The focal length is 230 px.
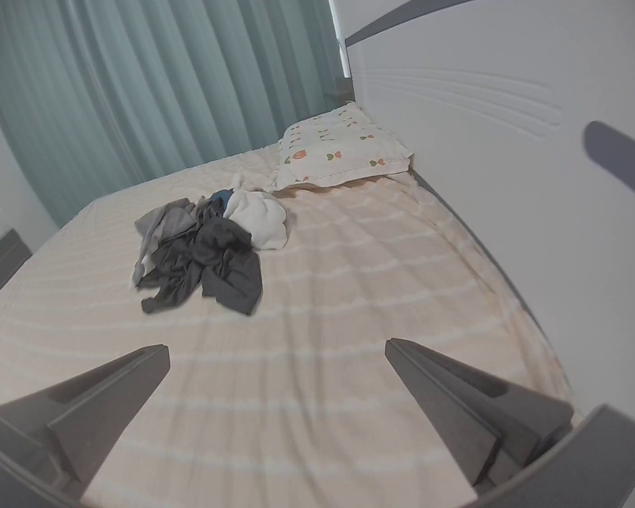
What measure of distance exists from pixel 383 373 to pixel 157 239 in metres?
0.547

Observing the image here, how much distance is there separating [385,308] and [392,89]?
2.015 feet

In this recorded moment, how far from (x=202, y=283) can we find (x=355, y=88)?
1.098 meters

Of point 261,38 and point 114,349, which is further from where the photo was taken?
point 261,38

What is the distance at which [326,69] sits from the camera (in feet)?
4.136

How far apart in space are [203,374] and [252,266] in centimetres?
23.7

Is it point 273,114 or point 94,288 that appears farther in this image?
point 273,114

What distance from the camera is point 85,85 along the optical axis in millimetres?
939

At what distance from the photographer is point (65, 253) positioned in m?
0.719

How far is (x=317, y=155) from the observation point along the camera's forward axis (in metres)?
0.692

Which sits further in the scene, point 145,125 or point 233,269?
point 145,125

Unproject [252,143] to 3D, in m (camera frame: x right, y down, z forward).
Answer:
(-0.440, -0.776, 1.503)

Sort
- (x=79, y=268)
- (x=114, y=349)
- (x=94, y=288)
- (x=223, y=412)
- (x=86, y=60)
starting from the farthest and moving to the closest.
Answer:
(x=86, y=60)
(x=79, y=268)
(x=94, y=288)
(x=114, y=349)
(x=223, y=412)

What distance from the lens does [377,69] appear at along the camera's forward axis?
25.47 inches

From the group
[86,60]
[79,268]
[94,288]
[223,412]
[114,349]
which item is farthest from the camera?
[86,60]

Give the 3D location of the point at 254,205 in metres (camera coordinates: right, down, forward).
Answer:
(-0.144, -0.113, 0.525)

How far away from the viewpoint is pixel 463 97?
0.325m

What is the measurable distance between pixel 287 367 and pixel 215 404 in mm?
119

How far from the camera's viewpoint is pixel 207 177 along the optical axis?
3.335 feet

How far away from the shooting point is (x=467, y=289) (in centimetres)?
37.9

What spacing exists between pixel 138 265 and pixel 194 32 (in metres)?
1.509

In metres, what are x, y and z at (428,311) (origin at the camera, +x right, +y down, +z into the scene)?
(0.178, 0.092, 0.368)

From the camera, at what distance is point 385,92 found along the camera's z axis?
65.5 cm
